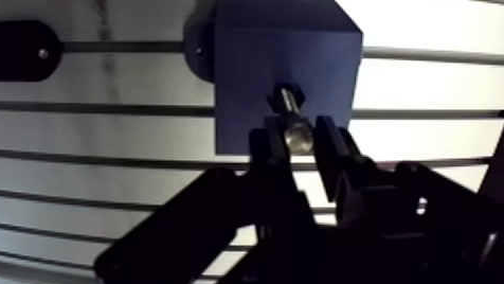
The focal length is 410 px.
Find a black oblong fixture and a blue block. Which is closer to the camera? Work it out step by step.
Black oblong fixture: pixel (0, 51), depth: about 25.8 cm
Blue block: pixel (287, 37), depth: about 19.5 cm
Comparison: 19.5 < 25.8
Closer: blue block
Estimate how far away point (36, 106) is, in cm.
30.1
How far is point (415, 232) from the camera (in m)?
0.089
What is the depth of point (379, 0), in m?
0.253
